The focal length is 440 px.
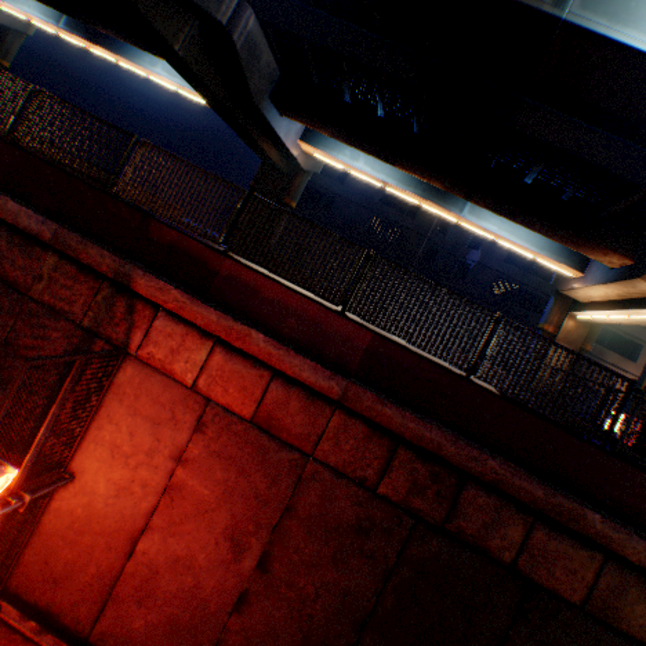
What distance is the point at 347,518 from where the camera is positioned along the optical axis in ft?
25.3

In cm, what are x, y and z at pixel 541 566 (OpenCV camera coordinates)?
(350, 382, 706)

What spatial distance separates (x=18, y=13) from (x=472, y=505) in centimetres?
3970

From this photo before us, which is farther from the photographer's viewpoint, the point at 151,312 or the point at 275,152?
the point at 275,152

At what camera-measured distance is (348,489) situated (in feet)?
25.2

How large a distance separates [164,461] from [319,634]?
3836 mm

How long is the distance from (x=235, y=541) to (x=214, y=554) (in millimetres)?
420

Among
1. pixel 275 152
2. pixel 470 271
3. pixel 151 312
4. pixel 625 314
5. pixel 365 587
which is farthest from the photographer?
pixel 470 271

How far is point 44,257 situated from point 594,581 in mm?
10912

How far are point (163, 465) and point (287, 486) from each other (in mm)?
2246

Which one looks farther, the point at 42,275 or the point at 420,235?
the point at 420,235

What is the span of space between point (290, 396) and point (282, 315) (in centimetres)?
143

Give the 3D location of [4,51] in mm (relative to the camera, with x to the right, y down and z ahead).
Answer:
(-24436, -21188, 35192)

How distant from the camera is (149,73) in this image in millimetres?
27754

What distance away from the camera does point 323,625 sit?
7814 mm

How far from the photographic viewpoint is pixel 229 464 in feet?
26.6

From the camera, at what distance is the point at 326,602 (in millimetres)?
7803

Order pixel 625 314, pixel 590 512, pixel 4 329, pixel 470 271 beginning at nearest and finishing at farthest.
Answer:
pixel 590 512 < pixel 4 329 < pixel 625 314 < pixel 470 271

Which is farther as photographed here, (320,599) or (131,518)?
(131,518)

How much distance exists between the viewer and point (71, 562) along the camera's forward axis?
344 inches

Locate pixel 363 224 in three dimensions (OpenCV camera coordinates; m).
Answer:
(3.96, -9.28, 40.23)

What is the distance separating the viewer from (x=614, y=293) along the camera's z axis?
19.5m

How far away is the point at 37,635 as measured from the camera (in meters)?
8.67
